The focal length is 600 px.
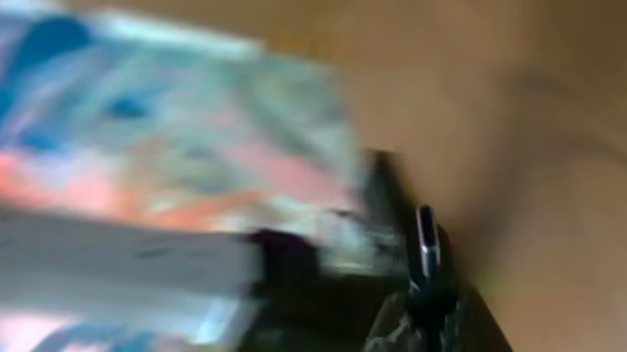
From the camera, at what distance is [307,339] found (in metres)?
0.45

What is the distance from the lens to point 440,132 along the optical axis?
0.54m

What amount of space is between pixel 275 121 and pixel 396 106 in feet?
1.44

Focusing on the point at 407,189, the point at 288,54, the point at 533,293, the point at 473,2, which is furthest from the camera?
the point at 288,54

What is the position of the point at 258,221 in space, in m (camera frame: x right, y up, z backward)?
(-0.098, -0.084, -1.187)

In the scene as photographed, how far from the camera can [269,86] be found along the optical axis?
102.6 cm

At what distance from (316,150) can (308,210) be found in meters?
0.14

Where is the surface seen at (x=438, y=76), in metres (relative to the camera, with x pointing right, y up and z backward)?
(0.120, 0.095, -0.561)

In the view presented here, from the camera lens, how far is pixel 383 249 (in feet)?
1.83

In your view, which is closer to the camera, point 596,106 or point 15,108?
point 596,106

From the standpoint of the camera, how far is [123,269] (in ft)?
1.31

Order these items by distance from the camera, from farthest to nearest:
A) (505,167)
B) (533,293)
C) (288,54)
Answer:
(288,54) > (505,167) > (533,293)

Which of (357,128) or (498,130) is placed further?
(357,128)

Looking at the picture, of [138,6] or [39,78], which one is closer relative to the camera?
[138,6]

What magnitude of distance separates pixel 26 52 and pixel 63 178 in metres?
0.23

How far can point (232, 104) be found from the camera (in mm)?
1042

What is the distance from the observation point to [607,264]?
326 mm

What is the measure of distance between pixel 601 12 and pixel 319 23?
2.087 feet

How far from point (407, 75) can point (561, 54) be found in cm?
25.7

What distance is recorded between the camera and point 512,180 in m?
0.42

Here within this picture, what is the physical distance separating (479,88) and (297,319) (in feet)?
0.76

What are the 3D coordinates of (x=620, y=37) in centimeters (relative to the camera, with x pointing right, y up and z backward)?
(18.4, 8.2, -33.1)

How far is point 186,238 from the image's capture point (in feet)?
1.40
